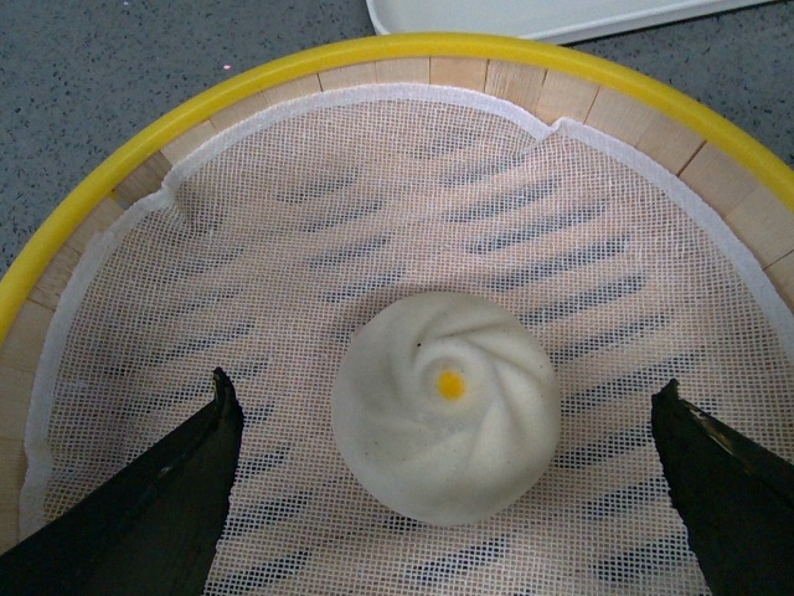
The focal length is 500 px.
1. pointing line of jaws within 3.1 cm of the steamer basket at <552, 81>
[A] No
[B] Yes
[A]
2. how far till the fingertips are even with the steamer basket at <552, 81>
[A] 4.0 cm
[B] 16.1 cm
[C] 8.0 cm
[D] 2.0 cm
[C]
